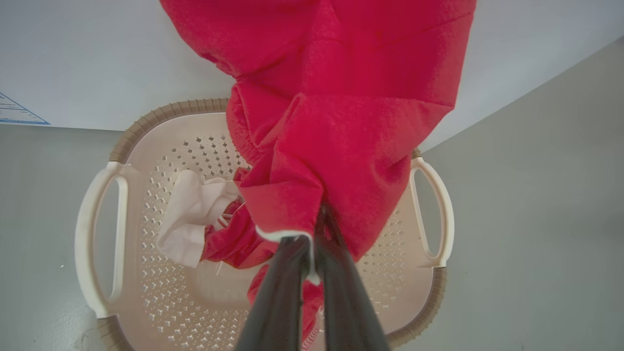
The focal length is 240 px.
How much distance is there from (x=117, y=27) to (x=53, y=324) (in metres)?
0.334

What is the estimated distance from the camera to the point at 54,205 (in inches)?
11.26

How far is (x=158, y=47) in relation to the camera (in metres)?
0.185

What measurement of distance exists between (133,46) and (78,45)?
0.145 feet

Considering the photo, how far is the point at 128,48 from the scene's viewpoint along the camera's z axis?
18.4 cm

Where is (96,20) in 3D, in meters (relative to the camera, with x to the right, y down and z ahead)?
(-0.154, -0.120, 0.156)

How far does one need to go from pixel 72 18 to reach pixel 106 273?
231mm

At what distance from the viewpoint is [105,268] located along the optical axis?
0.239m

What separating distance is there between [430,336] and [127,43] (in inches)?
20.73

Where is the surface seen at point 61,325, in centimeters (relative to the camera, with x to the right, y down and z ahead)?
(-29.6, 16.1, 25.8)

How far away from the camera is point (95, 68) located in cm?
20.1

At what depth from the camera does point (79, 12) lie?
0.149 m

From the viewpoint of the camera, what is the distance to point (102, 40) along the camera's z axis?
0.567 ft

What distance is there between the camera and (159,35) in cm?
17.4

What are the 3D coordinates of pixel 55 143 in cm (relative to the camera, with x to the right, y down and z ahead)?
(-34.7, -6.2, 30.1)

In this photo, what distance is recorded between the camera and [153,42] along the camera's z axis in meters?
0.179
